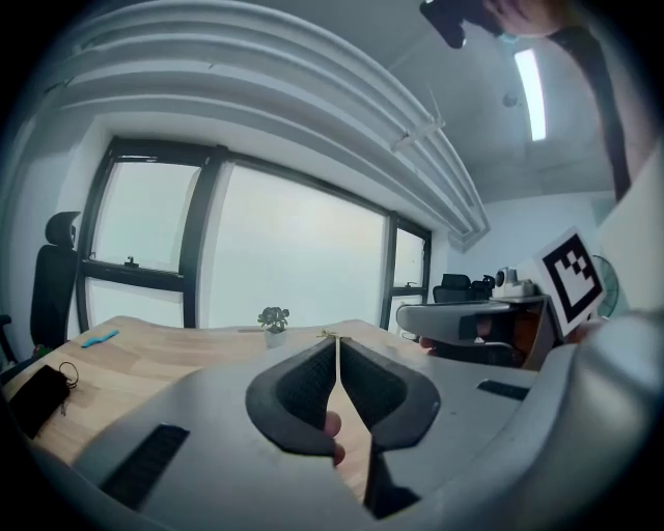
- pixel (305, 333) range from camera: 71.4 cm
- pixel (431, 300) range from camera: 200.8 cm
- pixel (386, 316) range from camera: 158.9 cm
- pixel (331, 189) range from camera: 122.8 cm
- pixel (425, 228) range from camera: 202.0 cm
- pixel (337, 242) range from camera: 135.2 cm
